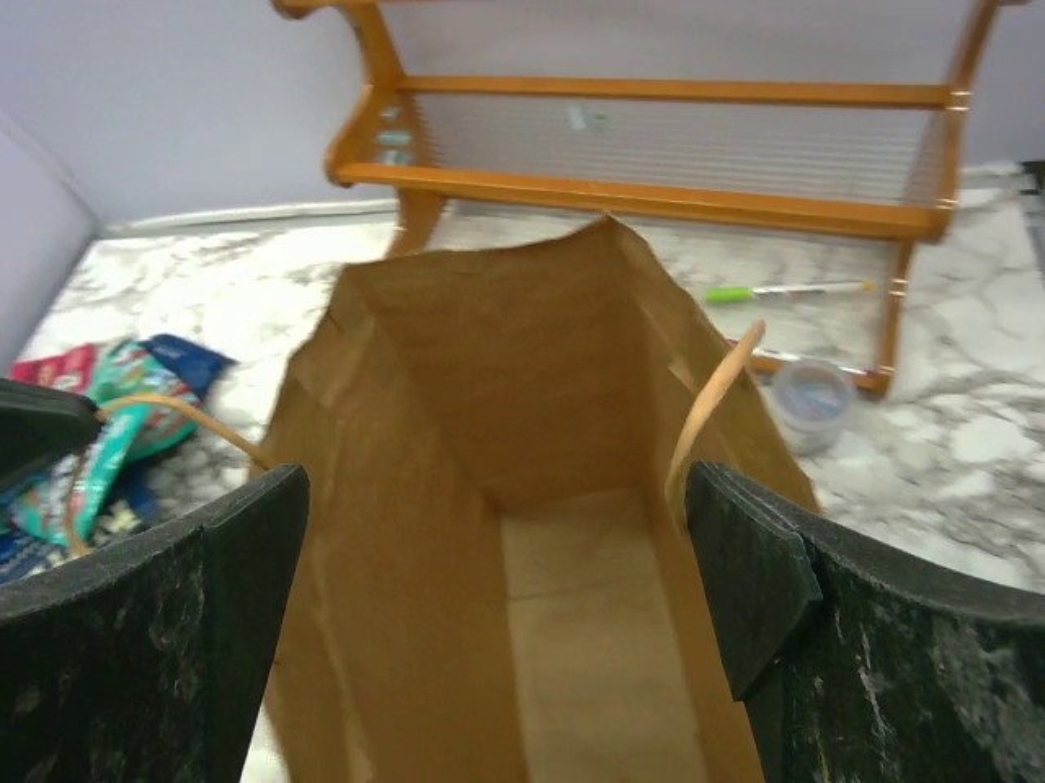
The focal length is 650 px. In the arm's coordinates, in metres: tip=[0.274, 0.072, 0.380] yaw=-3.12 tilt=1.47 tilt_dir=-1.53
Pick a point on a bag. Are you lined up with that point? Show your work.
Bag: at (498, 623)
Spot straight below the gripper: (623, 697)
Gap right in the picture ≈ -0.077 m
Gap up in the picture ≈ 0.045 m
Picture right, in the arm's axes = (cos(yaw), sin(yaw)) = (cos(-3.12), sin(-3.12)) = (-1.000, -0.022)
Picture up, in the arm's axes = (-sin(yaw), cos(yaw)) = (0.022, -1.000)
Move = gap right × picture right + gap up × picture up = -0.077 × (-1.000, -0.022) + 0.045 × (0.022, -1.000) = (0.078, -0.043) m
New position = tip + move = (0.274, 0.072) + (0.078, -0.043) = (0.352, 0.029) m
Distance to move = √(0.078² + (-0.043)²) = 0.089 m
Lined up (within 0.02 m)? 0.089 ≥ 0.02, so no
